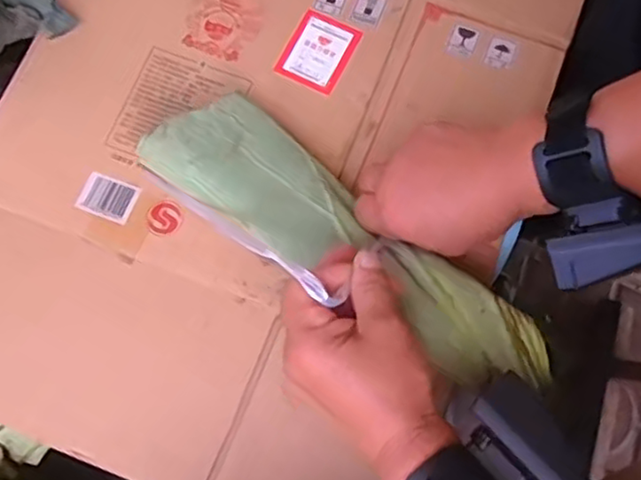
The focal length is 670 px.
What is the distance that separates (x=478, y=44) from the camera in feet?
1.679

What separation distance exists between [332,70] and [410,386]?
279 mm

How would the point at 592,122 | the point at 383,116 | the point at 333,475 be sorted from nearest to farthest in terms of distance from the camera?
the point at 592,122 → the point at 333,475 → the point at 383,116

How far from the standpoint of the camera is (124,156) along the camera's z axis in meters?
0.505

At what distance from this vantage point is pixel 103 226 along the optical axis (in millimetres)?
488

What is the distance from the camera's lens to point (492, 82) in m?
0.506

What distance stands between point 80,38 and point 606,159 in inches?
15.87

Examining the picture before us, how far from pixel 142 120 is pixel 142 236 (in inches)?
3.68

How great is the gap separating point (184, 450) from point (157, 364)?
61 millimetres

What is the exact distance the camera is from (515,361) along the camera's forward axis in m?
0.383

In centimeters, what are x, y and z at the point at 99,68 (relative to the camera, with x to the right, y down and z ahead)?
(-17.1, -13.3, 52.4)

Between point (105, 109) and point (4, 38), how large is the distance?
0.121 m

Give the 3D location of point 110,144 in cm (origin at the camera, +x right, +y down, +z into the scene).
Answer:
(-15.8, -7.2, 50.9)

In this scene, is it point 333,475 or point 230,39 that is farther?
point 230,39

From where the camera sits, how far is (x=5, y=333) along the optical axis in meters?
0.463

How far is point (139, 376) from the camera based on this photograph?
458 mm

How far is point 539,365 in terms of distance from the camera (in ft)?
1.251

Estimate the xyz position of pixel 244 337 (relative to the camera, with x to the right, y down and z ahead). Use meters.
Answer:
(-0.053, 0.068, 0.463)

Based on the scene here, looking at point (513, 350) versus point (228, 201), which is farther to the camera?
point (228, 201)

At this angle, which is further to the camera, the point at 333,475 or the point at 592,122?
the point at 333,475

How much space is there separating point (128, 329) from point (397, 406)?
0.732 feet

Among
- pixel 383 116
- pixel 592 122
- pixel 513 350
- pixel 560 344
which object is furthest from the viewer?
pixel 560 344

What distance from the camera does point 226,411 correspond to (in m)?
0.452
